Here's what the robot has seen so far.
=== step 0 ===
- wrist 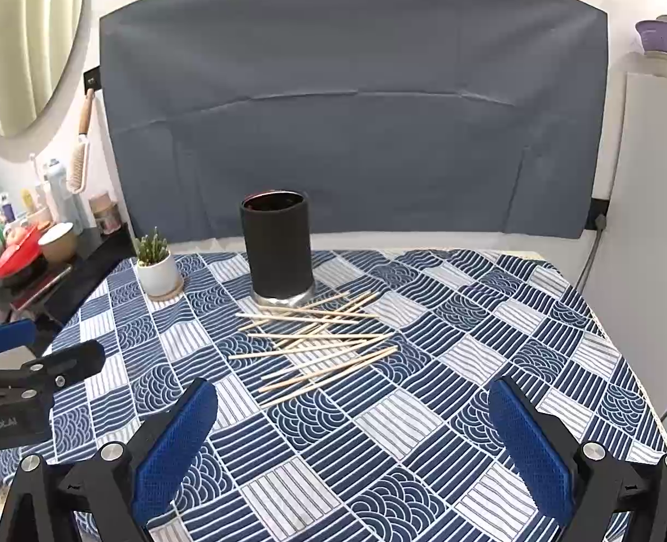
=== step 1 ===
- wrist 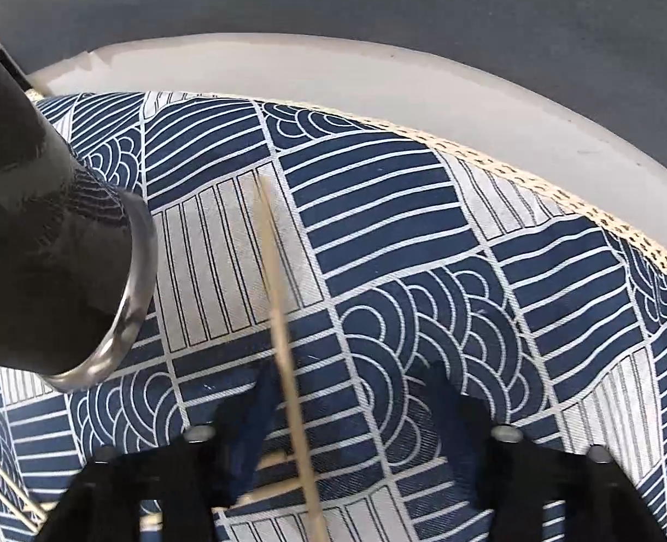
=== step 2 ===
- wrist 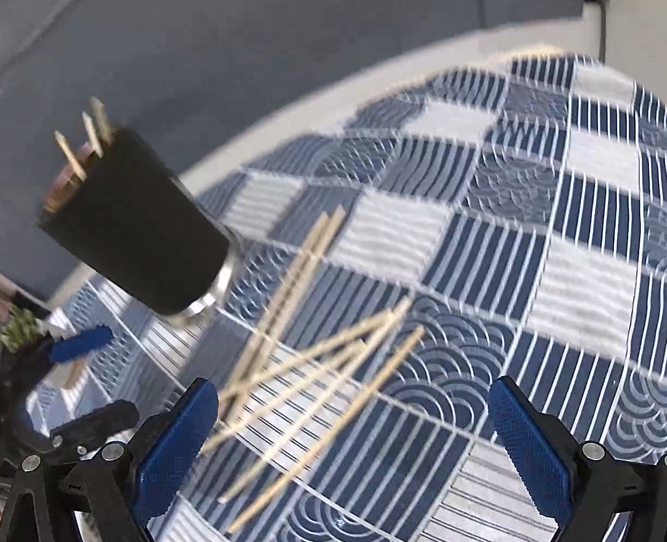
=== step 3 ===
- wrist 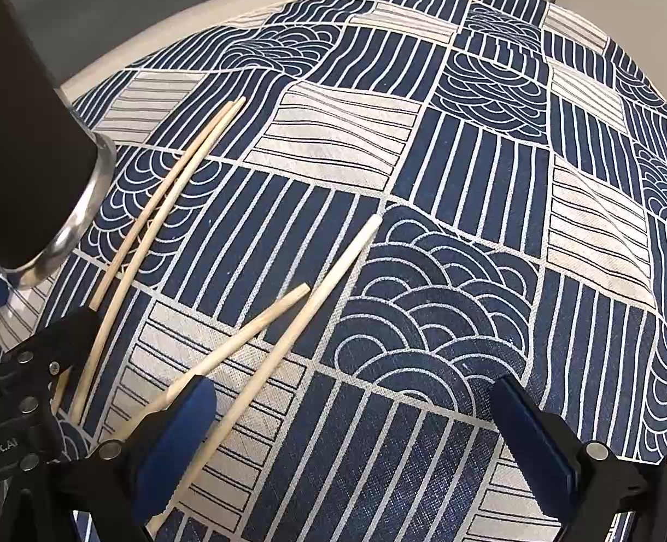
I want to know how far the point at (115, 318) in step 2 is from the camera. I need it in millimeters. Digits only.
338
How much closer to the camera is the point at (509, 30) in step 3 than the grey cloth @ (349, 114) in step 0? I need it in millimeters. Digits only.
395
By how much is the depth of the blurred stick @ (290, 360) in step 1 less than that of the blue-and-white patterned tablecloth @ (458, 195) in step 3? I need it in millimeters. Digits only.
24
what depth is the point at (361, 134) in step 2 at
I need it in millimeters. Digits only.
326
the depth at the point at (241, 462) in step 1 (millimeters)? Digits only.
75
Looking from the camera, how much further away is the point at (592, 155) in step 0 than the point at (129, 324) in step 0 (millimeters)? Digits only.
90
